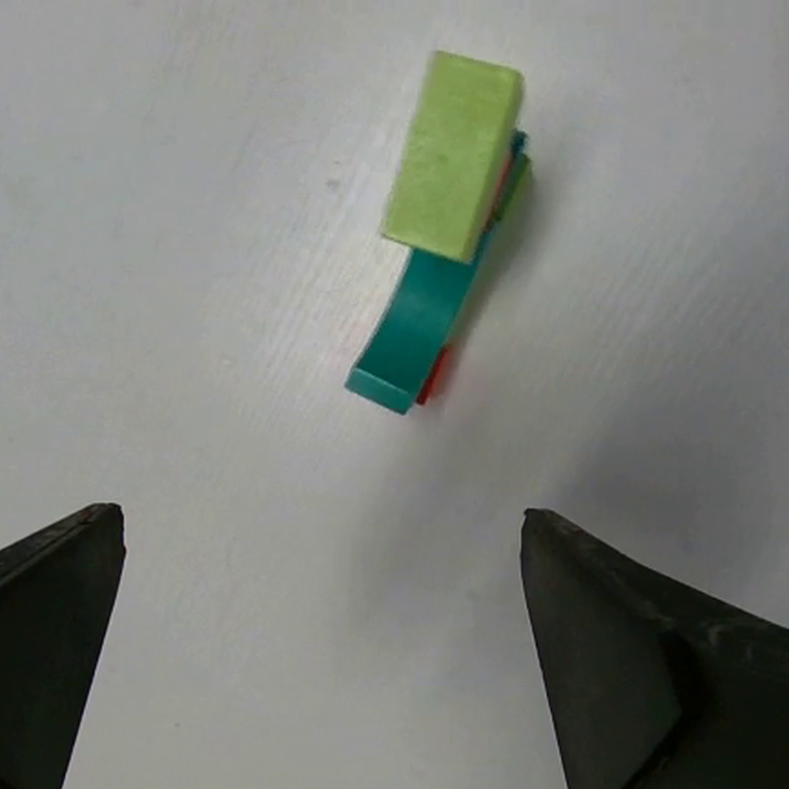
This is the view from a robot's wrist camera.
Operator: If the photo were a map with north at the top, would the lime green block at (469, 108) be north of the curved teal block at (390, 372)?
Robot: yes
Operator: Reading the image from its top edge downward, does the curved teal block at (390, 372) come before the lime green block at (469, 108)?
Robot: no
